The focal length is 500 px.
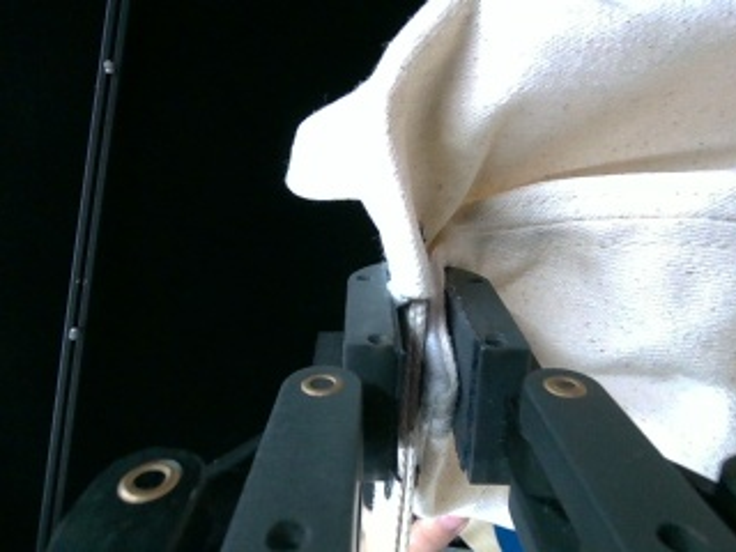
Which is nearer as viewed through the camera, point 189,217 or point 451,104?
point 451,104

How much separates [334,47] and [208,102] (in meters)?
0.351

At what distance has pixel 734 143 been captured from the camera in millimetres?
135

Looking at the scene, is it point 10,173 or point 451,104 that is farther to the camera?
point 10,173

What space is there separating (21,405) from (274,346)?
21.76 inches

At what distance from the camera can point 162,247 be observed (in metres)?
1.122

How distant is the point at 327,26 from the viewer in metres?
1.226

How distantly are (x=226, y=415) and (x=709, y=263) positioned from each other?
1.261 metres

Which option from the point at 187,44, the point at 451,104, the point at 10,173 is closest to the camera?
the point at 451,104

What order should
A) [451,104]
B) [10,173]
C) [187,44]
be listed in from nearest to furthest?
[451,104]
[10,173]
[187,44]

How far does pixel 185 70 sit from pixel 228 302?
533 mm

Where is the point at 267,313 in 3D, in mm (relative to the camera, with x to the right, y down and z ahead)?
(-252, 96, 1264)

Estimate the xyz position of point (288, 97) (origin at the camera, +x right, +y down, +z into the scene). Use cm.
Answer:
(-19.1, -43.1, 120.8)

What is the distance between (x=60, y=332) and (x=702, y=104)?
1190mm

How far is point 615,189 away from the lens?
132mm

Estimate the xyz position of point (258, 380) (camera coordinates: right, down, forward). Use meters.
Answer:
(-0.279, 0.268, 1.280)

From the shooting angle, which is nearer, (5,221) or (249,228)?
(5,221)

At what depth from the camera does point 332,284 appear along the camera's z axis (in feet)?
4.380

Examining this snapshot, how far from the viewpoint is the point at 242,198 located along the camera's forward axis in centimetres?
119.5

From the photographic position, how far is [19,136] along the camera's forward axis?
0.970 m

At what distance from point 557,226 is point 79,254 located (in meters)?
1.110

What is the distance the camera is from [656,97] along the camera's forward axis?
12.6 cm

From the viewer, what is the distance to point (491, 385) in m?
0.082
